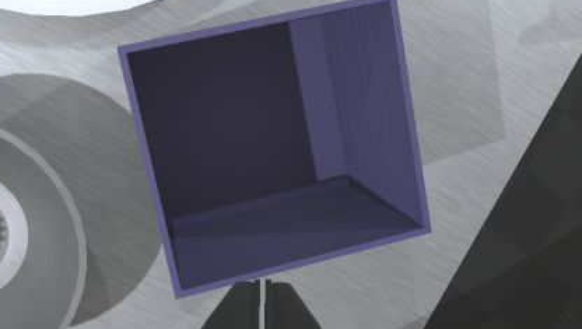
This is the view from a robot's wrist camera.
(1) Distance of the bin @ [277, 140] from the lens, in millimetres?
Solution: 309 mm
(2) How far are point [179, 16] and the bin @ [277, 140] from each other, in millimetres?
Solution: 73 mm
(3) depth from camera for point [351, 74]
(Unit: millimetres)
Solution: 281 mm
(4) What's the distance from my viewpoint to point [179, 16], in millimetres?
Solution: 292 mm
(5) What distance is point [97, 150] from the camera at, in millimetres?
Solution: 292 mm
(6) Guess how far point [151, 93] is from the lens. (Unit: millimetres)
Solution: 291 mm
